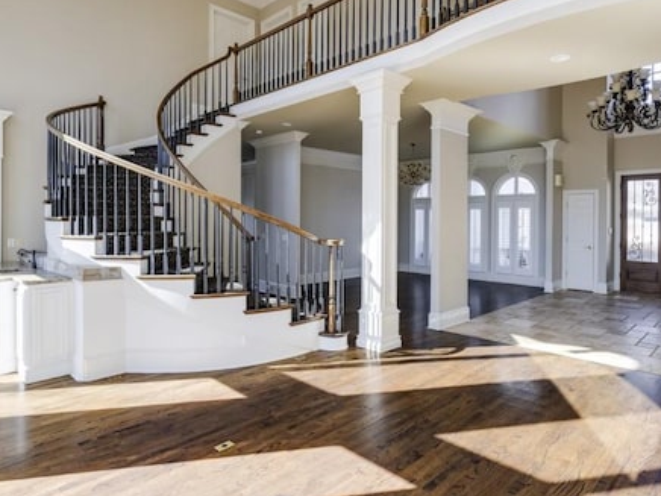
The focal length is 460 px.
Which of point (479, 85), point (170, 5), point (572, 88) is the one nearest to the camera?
point (479, 85)

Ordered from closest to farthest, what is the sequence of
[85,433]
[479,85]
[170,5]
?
[85,433] → [479,85] → [170,5]

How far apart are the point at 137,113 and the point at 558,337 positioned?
6948mm

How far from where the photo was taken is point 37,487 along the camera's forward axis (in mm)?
2471

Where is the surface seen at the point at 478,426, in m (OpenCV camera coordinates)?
(1.02, 1.22, 3.18)

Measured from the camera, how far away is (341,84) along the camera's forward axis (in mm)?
5208

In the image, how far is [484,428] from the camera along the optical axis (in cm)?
316

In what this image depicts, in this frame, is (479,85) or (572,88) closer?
(479,85)

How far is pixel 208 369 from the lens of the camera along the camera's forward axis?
4.30 meters

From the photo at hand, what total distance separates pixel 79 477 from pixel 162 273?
2.07 m

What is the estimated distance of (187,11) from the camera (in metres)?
7.89

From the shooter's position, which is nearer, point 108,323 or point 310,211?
point 108,323

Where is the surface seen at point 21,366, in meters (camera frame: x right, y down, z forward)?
(-2.57, 0.98, 3.92)

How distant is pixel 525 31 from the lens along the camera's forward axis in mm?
3526

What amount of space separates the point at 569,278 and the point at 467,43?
710cm

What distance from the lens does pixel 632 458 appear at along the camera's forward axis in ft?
9.04

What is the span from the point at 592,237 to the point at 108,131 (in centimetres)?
904

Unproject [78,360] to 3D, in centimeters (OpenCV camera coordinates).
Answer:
(-216, 95, 401)

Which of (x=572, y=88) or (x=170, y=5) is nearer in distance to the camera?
(x=170, y=5)

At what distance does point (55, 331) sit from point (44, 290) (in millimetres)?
374

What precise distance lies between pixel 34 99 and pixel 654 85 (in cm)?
924

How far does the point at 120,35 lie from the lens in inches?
277

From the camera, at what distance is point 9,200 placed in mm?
5995
